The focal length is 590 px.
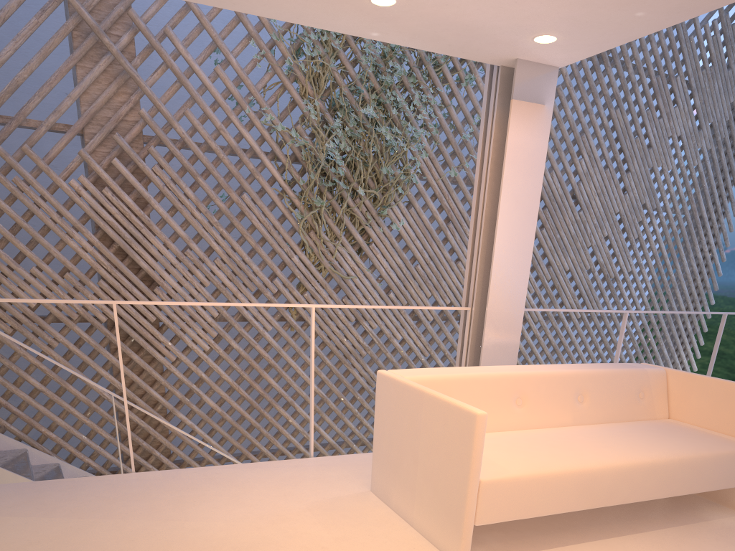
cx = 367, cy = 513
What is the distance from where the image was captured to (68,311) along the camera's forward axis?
270 centimetres

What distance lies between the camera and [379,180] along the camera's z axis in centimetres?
320

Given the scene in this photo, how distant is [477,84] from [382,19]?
7.41 feet

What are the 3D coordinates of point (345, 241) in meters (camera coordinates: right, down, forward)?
(-0.12, -1.48, 3.23)

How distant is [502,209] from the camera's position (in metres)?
1.83

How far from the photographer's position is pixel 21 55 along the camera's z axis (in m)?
3.46

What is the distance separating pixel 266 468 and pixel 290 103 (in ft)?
7.05

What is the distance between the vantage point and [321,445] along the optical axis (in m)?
3.76

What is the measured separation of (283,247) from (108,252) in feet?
2.82

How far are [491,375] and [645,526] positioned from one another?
1.89 feet

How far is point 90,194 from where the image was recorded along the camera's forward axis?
8.80 feet

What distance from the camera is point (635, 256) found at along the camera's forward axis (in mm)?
4386

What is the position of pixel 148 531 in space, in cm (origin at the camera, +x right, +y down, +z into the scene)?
(-52, 5, 140)

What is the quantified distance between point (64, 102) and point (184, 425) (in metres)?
1.47

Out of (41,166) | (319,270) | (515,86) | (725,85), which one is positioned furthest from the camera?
(725,85)

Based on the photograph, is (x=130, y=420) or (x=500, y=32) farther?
(x=130, y=420)

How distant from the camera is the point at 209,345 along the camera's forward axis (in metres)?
3.08

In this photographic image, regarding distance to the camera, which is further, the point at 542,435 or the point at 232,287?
the point at 232,287

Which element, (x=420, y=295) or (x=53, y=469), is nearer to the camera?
(x=53, y=469)

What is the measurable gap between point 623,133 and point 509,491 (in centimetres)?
385

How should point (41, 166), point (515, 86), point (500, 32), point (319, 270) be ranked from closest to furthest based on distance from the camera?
point (500, 32)
point (515, 86)
point (41, 166)
point (319, 270)

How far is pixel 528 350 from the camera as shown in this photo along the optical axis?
5.67 m

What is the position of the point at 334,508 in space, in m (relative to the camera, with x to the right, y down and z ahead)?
(-0.09, -0.01, 1.59)
